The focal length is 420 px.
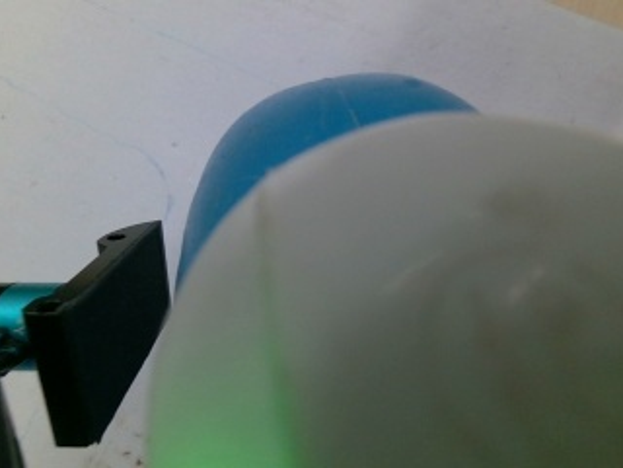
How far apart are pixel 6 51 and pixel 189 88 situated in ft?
0.405

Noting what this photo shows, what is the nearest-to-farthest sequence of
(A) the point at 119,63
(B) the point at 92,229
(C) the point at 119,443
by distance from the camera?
(C) the point at 119,443
(B) the point at 92,229
(A) the point at 119,63

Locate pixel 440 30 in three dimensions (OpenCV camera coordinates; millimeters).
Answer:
(74, -116, 242)

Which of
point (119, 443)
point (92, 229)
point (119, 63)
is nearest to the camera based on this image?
point (119, 443)

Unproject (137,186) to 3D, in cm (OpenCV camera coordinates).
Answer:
(-9.5, -2.6, 22.9)

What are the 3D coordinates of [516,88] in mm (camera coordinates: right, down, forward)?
(111, -79, 229)

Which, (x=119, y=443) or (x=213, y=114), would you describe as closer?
(x=119, y=443)

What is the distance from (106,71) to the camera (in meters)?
0.248

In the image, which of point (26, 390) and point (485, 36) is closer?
point (26, 390)

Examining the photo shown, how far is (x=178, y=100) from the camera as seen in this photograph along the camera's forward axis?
24.0 cm

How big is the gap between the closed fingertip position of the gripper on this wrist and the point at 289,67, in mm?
165

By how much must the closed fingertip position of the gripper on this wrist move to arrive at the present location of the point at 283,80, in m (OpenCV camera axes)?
(-0.024, -0.094, 0.126)

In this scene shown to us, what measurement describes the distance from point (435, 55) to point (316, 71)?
67 millimetres

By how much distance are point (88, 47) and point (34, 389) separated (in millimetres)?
196

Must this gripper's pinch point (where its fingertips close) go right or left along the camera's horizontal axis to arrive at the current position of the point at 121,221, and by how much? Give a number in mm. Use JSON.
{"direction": "left", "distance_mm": 109}

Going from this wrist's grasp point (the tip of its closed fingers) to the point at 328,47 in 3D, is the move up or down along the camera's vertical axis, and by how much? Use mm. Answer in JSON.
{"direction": "up", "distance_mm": 114}

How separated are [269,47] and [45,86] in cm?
13.6

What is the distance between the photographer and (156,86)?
0.798 feet

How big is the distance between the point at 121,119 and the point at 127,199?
4.9 cm

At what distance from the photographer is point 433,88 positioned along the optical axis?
0.743 feet

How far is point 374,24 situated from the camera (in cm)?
24.5

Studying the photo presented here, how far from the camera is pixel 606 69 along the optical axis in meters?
0.230

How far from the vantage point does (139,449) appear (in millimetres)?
195

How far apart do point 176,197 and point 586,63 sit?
0.235 metres

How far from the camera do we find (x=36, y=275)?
0.219 meters

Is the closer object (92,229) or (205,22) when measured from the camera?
(92,229)

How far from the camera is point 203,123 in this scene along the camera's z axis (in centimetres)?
23.6
